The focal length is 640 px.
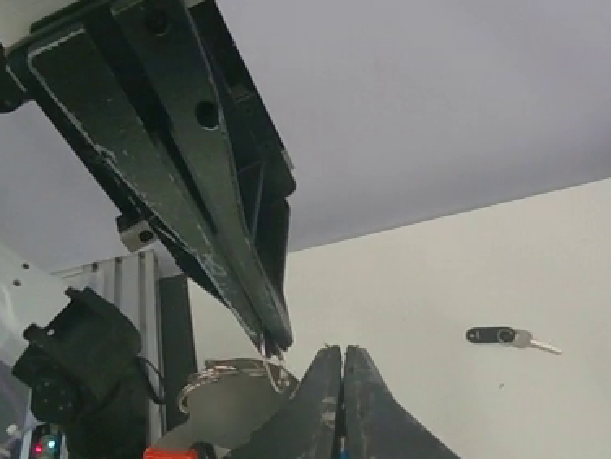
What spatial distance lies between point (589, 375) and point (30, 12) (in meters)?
0.524

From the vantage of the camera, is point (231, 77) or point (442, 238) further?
point (442, 238)

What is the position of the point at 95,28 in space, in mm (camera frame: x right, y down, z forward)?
(-67, -64, 214)

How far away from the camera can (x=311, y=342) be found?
0.647 metres

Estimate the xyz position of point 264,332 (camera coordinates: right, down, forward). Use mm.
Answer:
(-14, 35, 213)

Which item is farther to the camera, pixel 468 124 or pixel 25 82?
pixel 468 124

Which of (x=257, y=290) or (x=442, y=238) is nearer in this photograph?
(x=257, y=290)

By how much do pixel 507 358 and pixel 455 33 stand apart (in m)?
0.409

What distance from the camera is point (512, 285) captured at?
676 mm

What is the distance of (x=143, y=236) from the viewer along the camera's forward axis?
0.278 m

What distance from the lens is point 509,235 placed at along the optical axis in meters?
0.758

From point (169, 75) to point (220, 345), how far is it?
1.579 ft

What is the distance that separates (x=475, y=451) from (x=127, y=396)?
296mm

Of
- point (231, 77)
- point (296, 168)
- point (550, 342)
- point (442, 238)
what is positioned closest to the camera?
point (231, 77)

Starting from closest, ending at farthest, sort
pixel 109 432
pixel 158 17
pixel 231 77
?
1. pixel 158 17
2. pixel 231 77
3. pixel 109 432

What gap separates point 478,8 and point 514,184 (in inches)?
10.24

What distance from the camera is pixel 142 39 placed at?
0.699 ft

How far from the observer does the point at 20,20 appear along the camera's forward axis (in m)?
0.217

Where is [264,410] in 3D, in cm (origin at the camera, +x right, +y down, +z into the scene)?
(-1.5, 6.4, 22.0)

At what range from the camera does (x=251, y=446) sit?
0.088m

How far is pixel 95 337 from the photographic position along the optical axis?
1.620 ft

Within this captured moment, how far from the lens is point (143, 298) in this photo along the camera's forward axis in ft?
2.457

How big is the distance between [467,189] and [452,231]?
0.141m
